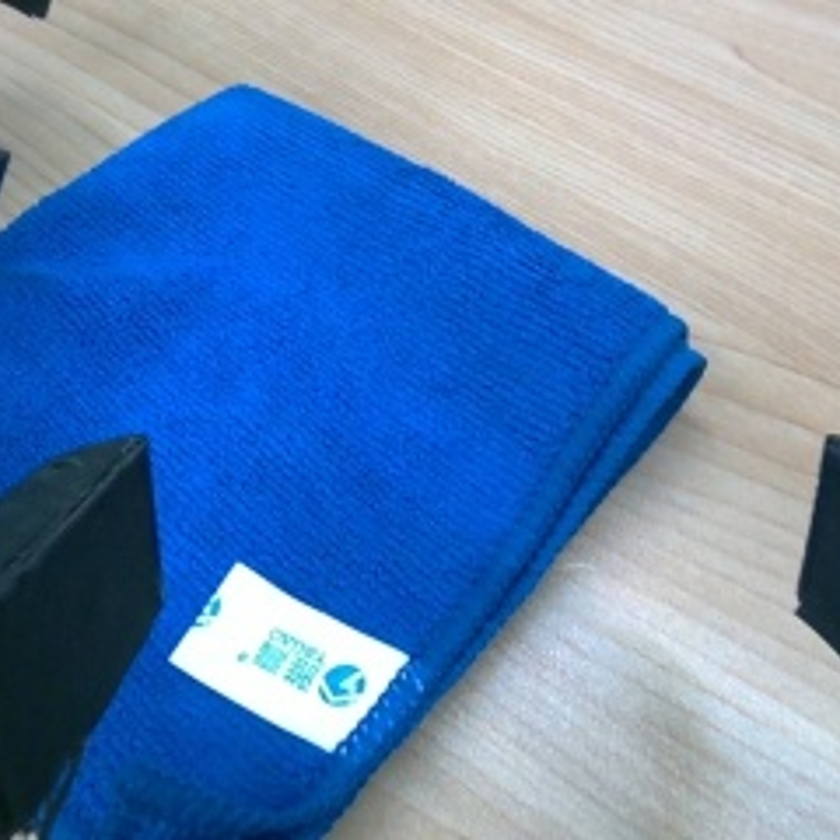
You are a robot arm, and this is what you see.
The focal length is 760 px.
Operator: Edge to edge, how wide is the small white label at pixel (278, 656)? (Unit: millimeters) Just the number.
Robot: 19
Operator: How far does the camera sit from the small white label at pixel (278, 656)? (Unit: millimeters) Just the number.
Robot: 133
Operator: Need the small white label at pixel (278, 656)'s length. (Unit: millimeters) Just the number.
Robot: 34
